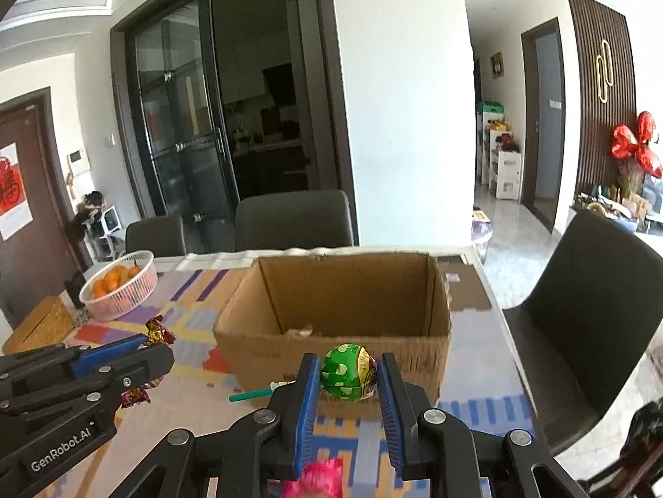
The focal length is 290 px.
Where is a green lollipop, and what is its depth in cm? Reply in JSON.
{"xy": [348, 373], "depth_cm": 11.8}
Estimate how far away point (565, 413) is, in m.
0.483
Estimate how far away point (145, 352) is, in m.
0.125
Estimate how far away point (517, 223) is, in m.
2.565
